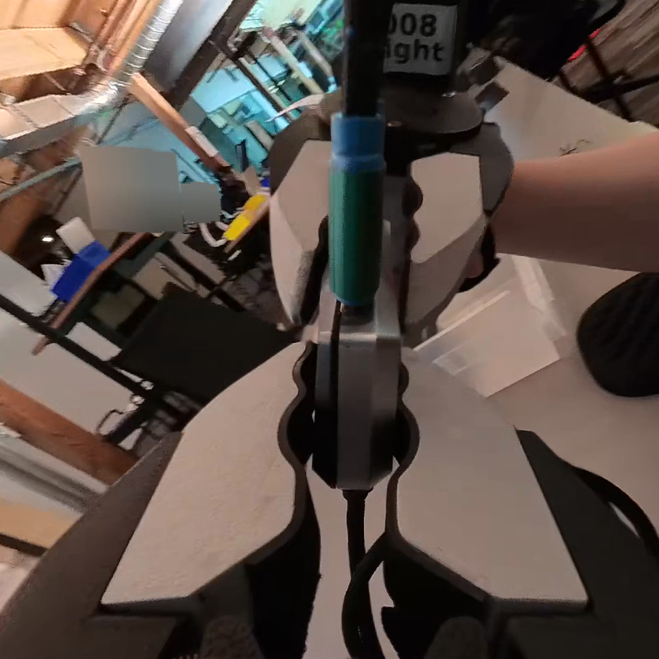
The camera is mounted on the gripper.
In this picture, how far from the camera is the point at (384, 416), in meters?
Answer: Approx. 0.09 meters.
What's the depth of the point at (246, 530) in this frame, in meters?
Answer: Approx. 0.07 meters.
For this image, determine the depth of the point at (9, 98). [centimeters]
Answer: Approx. 528 centimeters.
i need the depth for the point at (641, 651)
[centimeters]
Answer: Approx. 5 centimeters.
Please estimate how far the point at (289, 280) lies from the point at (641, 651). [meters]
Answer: Approx. 0.12 meters.
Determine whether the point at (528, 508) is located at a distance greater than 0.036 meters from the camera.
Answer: Yep.
